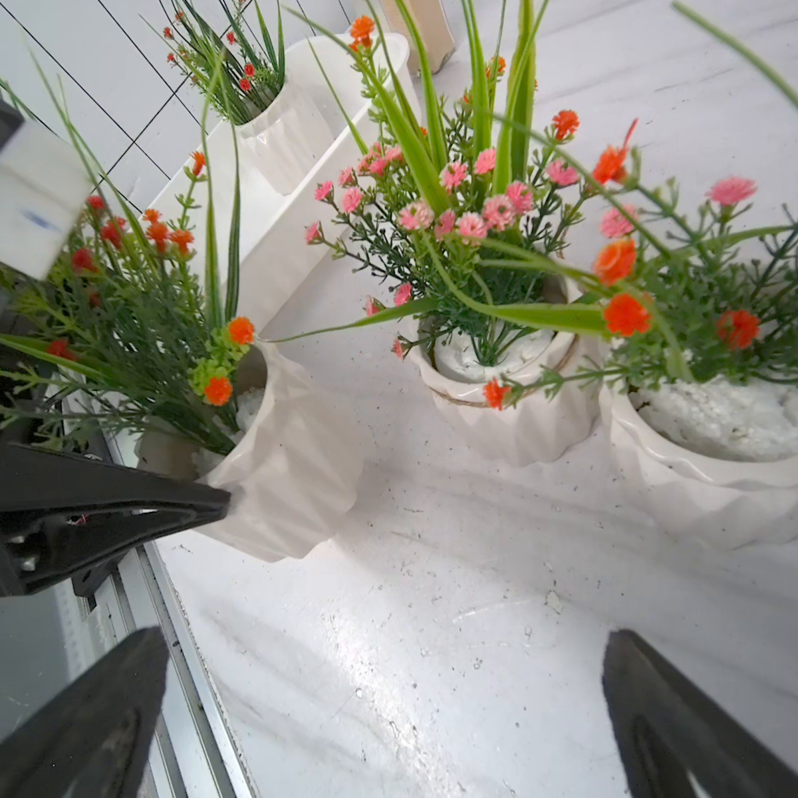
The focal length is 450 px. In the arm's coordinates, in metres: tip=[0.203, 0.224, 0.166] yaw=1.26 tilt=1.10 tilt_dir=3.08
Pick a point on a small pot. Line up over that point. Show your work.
Small pot: pixel (730, 503)
Going straight down, the gripper lands at: (527, 686)
Offset right in the picture: about 0.089 m
Offset up in the picture: about 0.046 m
Picture right, in the arm's axes = (cos(yaw), sin(yaw)) = (cos(1.26), sin(1.26)) = (0.306, 0.952)
Picture up, in the arm's axes = (-sin(yaw), cos(yaw)) = (-0.952, 0.306)
Move = offset right * picture right + offset up * picture up = 0.089 * (0.306, 0.952) + 0.046 * (-0.952, 0.306) = (-0.017, 0.099) m
Target = tip + move = (0.203, 0.224) + (-0.017, 0.099) = (0.186, 0.323) m
Length of the move = sqrt((-0.017)^2 + 0.099^2) = 0.100 m
Lined up before the move (within 0.02 m)? 0.100 >= 0.02, so no
